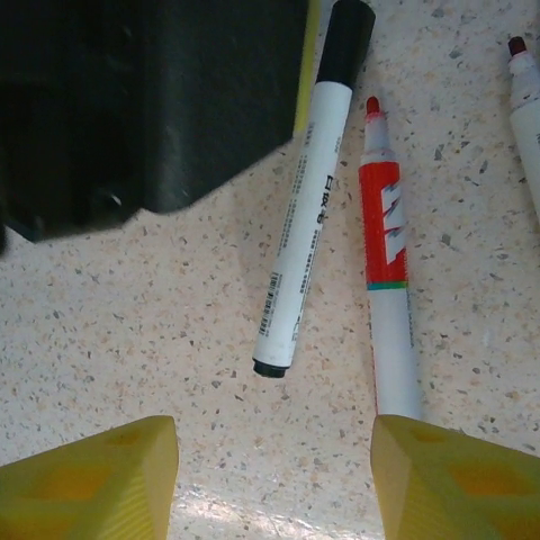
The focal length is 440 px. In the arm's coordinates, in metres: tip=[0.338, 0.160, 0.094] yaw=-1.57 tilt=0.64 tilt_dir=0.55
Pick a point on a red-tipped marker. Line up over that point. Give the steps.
Red-tipped marker: pixel (516, 45)
Spot straight below the gripper: (351, 377)
Gap right in the picture ≈ 0.061 m
Gap up in the picture ≈ 0.113 m
Picture right, in the arm's axes = (cos(yaw), sin(yaw)) = (cos(-1.57), sin(-1.57)) = (0.001, -1.000)
Picture up, in the arm's axes = (-sin(yaw), cos(yaw)) = (1.000, 0.001)
Move = gap right × picture right + gap up × picture up = 0.061 × (0.001, -1.000) + 0.113 × (1.000, 0.001) = (0.113, -0.061) m
Goal = tip + move = (0.338, 0.160) + (0.113, -0.061) = (0.451, 0.099) m
Length of the move = √(0.113² + (-0.061)²) = 0.128 m
Lined up before moving (within 0.02 m)? 0.128 ≥ 0.02, so no
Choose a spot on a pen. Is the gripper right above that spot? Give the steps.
Pen: pixel (379, 173)
Spot straight below the gripper: (351, 377)
Gap right in the picture ≈ 0.015 m
Gap up in the picture ≈ 0.075 m
Picture right, in the arm's axes = (cos(yaw), sin(yaw)) = (cos(-1.57), sin(-1.57)) = (0.001, -1.000)
Picture up, in the arm's axes = (-sin(yaw), cos(yaw)) = (1.000, 0.001)
Move = gap right × picture right + gap up × picture up = 0.015 × (0.001, -1.000) + 0.075 × (1.000, 0.001) = (0.075, -0.015) m
Goal = tip + move = (0.338, 0.160) + (0.075, -0.015) = (0.413, 0.145) m
Length of the move = √(0.075² + (-0.015)²) = 0.076 m
Lined up (within 0.02 m)? 0.076 ≥ 0.02, so no
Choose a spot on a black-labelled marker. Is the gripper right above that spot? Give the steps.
Black-labelled marker: pixel (351, 17)
Spot straight below the gripper: (351, 377)
Gap right in the picture ≈ 0.008 m
Gap up in the picture ≈ 0.133 m
Picture right, in the arm's axes = (cos(yaw), sin(yaw)) = (cos(-1.57), sin(-1.57)) = (0.001, -1.000)
Picture up, in the arm's axes = (-sin(yaw), cos(yaw)) = (1.000, 0.001)
Move = gap right × picture right + gap up × picture up = 0.008 × (0.001, -1.000) + 0.133 × (1.000, 0.001) = (0.133, -0.008) m
Goal = tip + move = (0.338, 0.160) + (0.133, -0.008) = (0.471, 0.152) m
Length of the move = √(0.133² + (-0.008)²) = 0.133 m
Lined up (within 0.02 m)? 0.133 ≥ 0.02, so no
